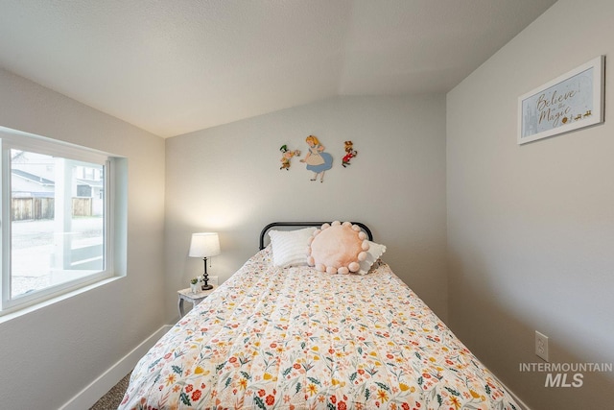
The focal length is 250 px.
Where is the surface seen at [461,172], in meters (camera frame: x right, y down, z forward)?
(1.36, -0.29, 2.19)

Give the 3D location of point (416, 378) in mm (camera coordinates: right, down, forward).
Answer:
(334, 528, 760)

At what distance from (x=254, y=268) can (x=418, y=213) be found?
1.64 metres

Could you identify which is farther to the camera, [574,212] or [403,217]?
[403,217]

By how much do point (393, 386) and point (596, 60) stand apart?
1.61 metres

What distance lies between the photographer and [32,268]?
151 cm

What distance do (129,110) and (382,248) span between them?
226 centimetres

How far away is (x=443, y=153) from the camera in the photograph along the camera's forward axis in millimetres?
2441

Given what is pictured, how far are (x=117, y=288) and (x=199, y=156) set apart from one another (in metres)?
1.39

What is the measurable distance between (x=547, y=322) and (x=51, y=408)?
288 centimetres

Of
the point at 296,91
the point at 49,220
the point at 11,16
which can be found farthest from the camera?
the point at 296,91

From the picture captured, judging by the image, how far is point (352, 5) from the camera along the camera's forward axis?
51.5 inches

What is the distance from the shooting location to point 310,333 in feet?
3.33

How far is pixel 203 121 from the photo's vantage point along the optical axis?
2434mm

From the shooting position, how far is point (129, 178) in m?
2.15

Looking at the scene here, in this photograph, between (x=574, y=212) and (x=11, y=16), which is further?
(x=574, y=212)

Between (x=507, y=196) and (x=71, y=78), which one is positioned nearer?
(x=71, y=78)

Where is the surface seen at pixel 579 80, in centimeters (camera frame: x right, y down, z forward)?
(129, -59, 118)

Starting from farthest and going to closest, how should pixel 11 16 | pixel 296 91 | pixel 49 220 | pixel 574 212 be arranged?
pixel 296 91 > pixel 49 220 > pixel 574 212 > pixel 11 16

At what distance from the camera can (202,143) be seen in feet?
8.61

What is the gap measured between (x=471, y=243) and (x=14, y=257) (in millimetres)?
3101

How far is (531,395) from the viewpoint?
148cm

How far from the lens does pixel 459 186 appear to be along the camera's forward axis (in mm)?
2238
